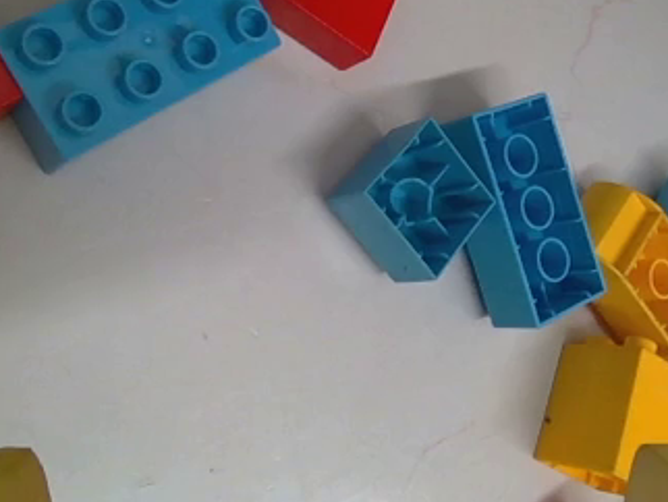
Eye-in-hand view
If a reach ended at the yellow brick located at 619,399 instead of the studded blue brick located at 117,52, which way must the arm go to fix it, right or left? Left.
Compared with the studded blue brick located at 117,52, which side edge of the frame is the yellow brick located at 619,399 farther from, right or left? Left.
Picture a shutter sliding up over the image from the bottom. Which gets covered first: the studded blue brick located at 117,52 or the yellow brick located at 619,399? The yellow brick.
